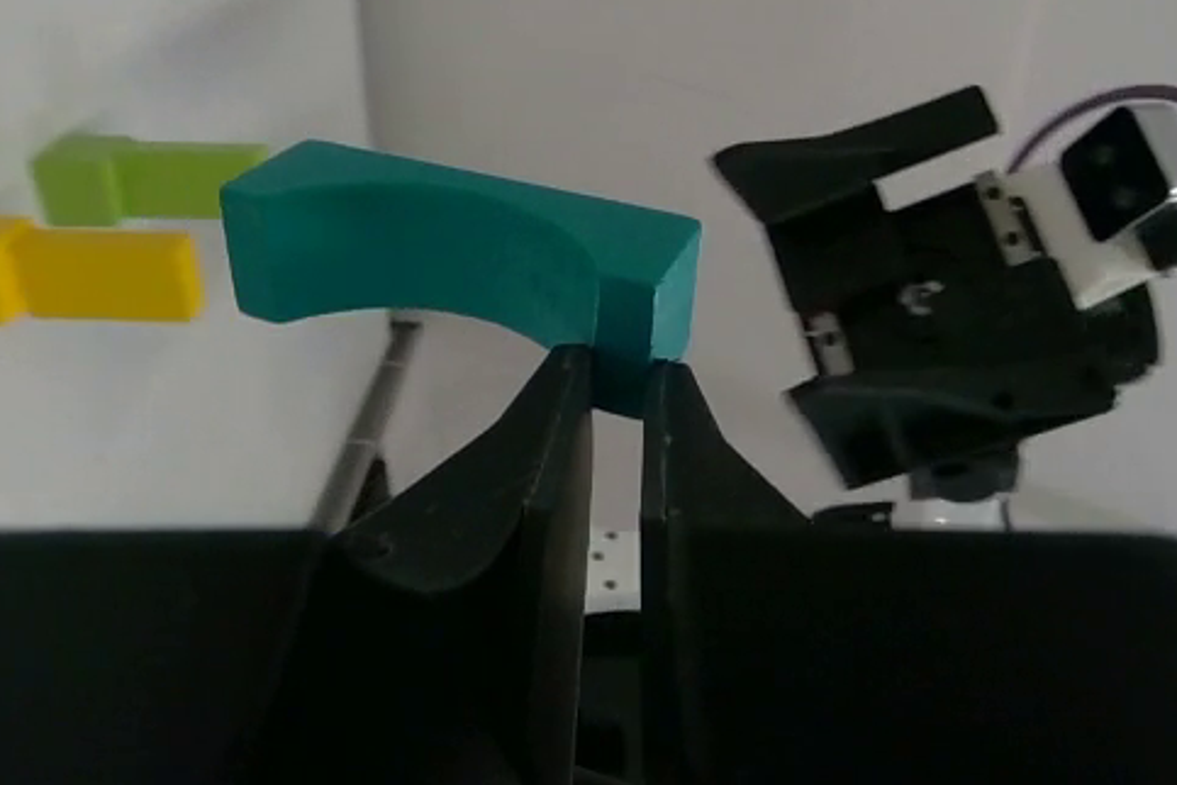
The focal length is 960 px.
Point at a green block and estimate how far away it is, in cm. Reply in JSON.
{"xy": [98, 179], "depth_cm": 33.2}
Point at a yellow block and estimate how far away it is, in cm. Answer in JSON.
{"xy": [140, 276], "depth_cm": 28.3}
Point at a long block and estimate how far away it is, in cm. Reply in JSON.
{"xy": [335, 227], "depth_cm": 15.7}
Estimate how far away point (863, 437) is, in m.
0.339
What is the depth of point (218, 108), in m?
0.479
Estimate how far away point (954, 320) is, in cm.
35.7
